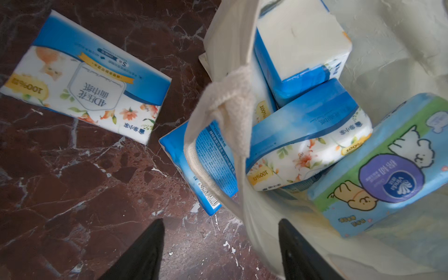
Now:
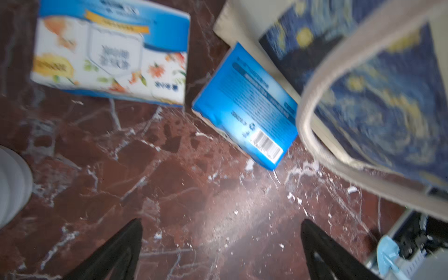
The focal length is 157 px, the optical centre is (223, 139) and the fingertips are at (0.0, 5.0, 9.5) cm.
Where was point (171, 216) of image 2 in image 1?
[100, 248]
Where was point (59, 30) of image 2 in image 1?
[49, 60]
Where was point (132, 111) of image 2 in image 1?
[94, 134]
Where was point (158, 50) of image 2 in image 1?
[136, 99]
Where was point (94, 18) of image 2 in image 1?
[86, 60]
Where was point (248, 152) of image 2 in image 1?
[196, 195]
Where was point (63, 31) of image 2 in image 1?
[52, 61]
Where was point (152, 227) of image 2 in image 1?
[74, 258]
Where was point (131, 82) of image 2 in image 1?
[102, 117]
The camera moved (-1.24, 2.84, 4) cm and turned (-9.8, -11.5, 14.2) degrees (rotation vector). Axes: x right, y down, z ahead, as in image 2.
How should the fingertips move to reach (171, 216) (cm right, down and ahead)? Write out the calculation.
Same point in image 1: (100, 248)
Lens distortion: small
With the camera's turn undone = (100, 248) rotated by (9.8, 11.5, -14.2) degrees = (174, 221)
Parallax in y = 221 − 216 = 5 px, too small to triangulate
Depth by eye ≈ 23.6 cm
Right of the camera ≈ -7.7 cm
Down from the camera ≈ 10.9 cm
From the fingertips = (right, down, depth) − fingertips = (-7.7, 10.9, 23.6) − (0.0, 5.0, 9.5) = (-7.7, 5.9, 14.1) cm
Is that point where the fingertips would close? no
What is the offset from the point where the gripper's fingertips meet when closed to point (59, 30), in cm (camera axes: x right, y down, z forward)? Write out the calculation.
Same point in image 1: (49, 60)
Lens distortion: small
With the camera's turn undone = (49, 60) rotated by (9.8, 11.5, -14.2) degrees = (84, 81)
Parallax in y = 81 − 30 = 51 px
Pixels from centre = 81 − 139 = -58 px
Depth = (focal length × move down − pixels from centre × move ahead) ÷ parallax = (157 × 2.84 − (-58) × 4) ÷ 51 = (445.88 − (-232)) ÷ 51 = 677.88 ÷ 51 = 13.3 cm
Right of the camera ≈ -13.9 cm
Down from the camera ≈ -8.6 cm
From the fingertips = (right, down, depth) − fingertips = (-13.9, -8.6, 13.3) − (0.0, 5.0, 9.5) = (-13.9, -13.6, 3.8) cm
Is that point where the fingertips would close? no
